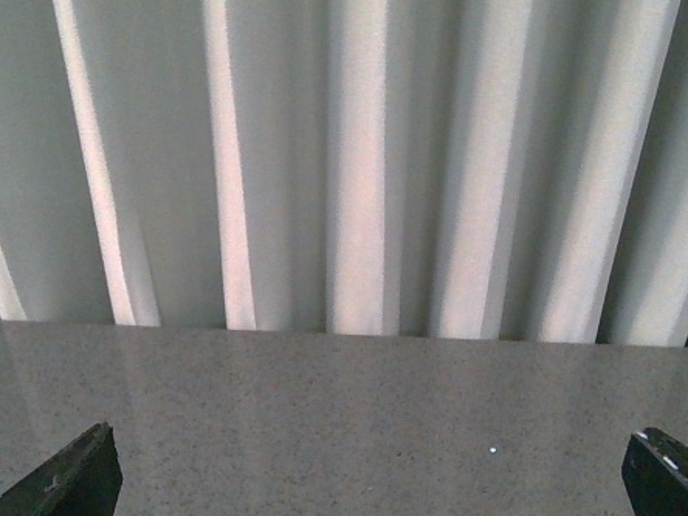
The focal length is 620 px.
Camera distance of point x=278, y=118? 580 mm or so.
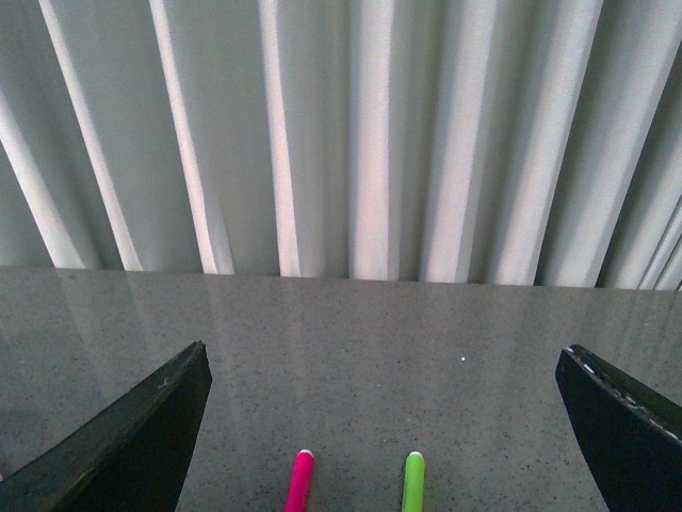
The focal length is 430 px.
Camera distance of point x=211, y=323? 566 mm or so.
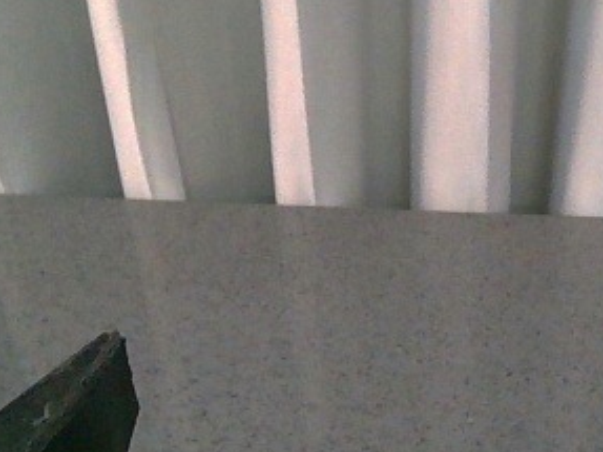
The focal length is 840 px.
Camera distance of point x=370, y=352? 518 mm or so.
